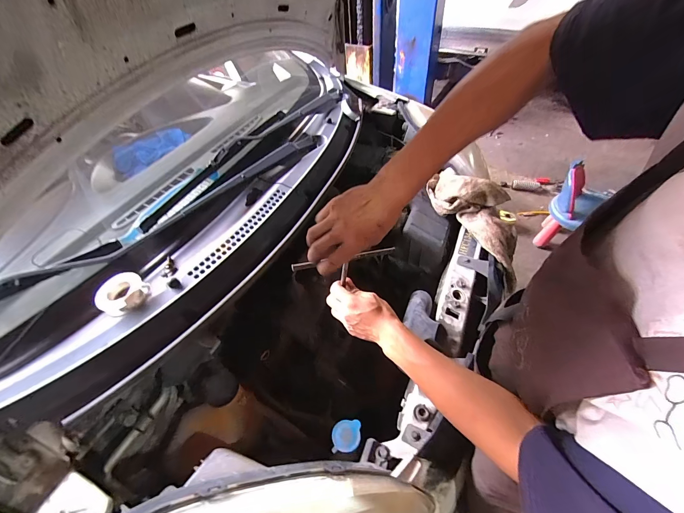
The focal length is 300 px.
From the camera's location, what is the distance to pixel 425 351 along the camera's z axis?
413 mm

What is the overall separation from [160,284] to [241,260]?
13.3 cm

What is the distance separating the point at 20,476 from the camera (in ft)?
1.29

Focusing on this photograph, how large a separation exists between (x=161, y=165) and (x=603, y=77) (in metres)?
0.79

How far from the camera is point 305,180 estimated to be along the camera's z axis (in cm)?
65.9

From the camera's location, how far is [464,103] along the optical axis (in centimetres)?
34.9

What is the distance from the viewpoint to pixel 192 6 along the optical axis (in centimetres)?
46.5

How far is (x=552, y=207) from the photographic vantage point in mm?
1594

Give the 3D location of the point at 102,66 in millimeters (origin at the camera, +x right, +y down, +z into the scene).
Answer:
(-310, -246, 381)

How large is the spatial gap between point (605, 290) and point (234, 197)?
597 millimetres

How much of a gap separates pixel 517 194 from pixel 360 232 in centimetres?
219.1

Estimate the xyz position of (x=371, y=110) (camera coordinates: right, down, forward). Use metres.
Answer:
(0.102, -0.510, 1.025)

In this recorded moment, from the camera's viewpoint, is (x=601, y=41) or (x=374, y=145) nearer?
(x=601, y=41)

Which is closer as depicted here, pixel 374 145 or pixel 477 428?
pixel 477 428

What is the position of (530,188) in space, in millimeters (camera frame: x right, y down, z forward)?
(1376, -498, 2162)

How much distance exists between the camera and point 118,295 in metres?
0.47

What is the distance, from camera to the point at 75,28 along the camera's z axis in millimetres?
334

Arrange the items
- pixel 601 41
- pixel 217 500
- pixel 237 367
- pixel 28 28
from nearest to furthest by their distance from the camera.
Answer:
pixel 601 41 → pixel 28 28 → pixel 217 500 → pixel 237 367

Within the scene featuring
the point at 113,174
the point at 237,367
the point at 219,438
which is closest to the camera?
the point at 219,438

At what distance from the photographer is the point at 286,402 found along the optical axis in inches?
23.94

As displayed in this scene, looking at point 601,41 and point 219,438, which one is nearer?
point 601,41

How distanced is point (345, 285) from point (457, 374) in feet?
0.74

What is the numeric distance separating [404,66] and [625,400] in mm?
2718
